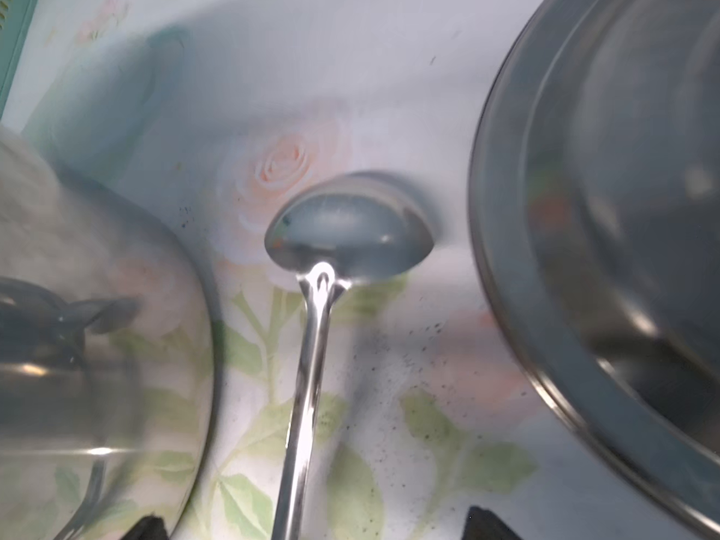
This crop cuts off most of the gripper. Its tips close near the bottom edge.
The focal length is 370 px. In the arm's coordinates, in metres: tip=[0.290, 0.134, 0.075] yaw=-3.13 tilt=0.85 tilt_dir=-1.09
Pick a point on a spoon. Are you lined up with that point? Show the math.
Spoon: pixel (346, 236)
Spot straight below the gripper: (380, 492)
Gap right in the picture ≈ 0.002 m
Gap up in the picture ≈ 0.089 m
Picture right, in the arm's axes = (cos(yaw), sin(yaw)) = (cos(-3.13), sin(-3.13)) = (-1.000, -0.012)
Picture up, in the arm's axes = (-sin(yaw), cos(yaw)) = (0.012, -1.000)
Move = gap right · picture right + gap up · picture up = 0.002 · (-1.000, -0.012) + 0.089 · (0.012, -1.000) = (-0.001, -0.089) m
New position = tip + move = (0.290, 0.134) + (-0.001, -0.089) = (0.289, 0.045) m
Distance to move = √((-0.001)² + (-0.089)²) = 0.089 m
Lined up (within 0.02 m)? 0.089 ≥ 0.02, so no
